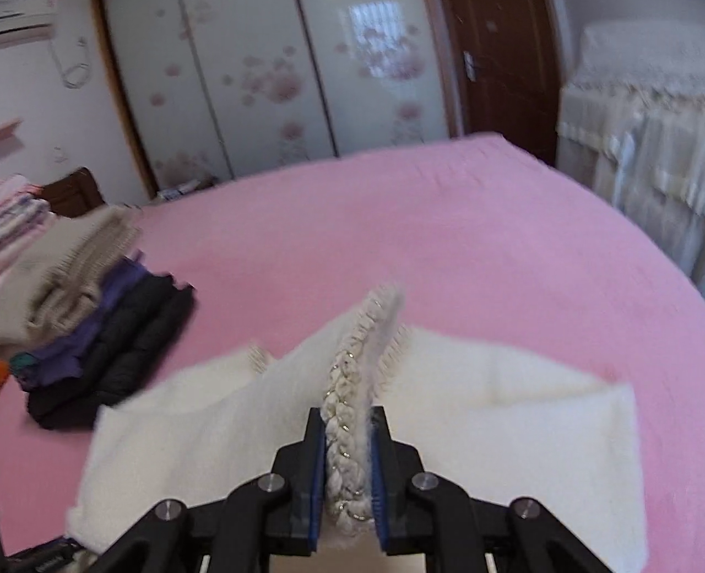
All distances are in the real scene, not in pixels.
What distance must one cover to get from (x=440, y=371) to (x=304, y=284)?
286 millimetres

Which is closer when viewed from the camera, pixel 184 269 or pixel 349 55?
pixel 184 269

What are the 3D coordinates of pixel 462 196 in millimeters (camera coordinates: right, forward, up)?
(247, 717, 207)

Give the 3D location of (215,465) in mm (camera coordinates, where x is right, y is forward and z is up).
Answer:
(-103, 209, -130)

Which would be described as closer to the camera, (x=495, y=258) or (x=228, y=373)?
(x=228, y=373)

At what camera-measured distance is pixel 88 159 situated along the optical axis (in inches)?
60.18

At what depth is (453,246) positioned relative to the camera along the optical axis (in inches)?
21.14

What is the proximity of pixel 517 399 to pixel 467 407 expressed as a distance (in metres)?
0.049

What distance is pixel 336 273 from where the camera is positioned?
0.541 m

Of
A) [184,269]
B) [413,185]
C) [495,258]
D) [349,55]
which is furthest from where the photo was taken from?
[349,55]

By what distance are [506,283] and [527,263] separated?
0.213 ft

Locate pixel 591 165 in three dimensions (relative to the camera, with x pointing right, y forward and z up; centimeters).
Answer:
(107.5, 117.7, 58.7)

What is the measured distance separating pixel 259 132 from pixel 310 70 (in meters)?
0.519

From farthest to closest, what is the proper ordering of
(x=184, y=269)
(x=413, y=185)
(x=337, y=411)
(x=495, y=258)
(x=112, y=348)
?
(x=413, y=185)
(x=184, y=269)
(x=495, y=258)
(x=112, y=348)
(x=337, y=411)

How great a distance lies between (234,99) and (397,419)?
2169mm

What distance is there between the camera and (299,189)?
3.401ft

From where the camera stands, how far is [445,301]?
0.424 metres

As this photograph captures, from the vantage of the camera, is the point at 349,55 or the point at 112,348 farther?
the point at 349,55

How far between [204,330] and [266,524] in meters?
0.483

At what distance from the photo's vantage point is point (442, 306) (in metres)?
0.418

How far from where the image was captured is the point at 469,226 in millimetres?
588

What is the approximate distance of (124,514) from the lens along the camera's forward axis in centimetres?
21.7

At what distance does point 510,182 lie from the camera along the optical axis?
74.8 cm
